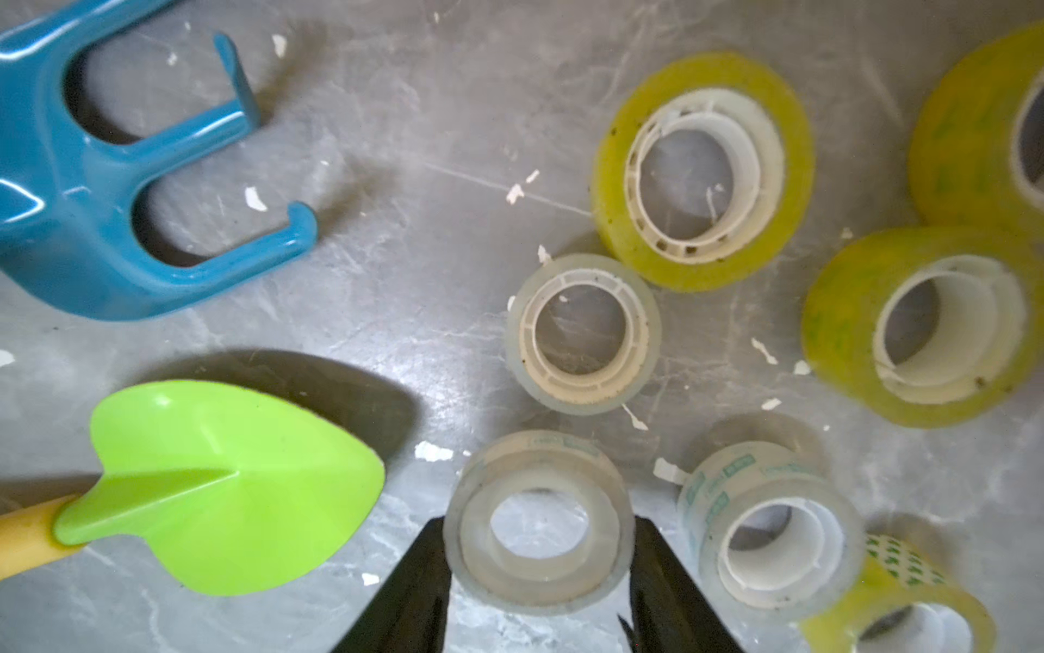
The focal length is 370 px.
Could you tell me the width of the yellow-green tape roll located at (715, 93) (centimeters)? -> 4.8
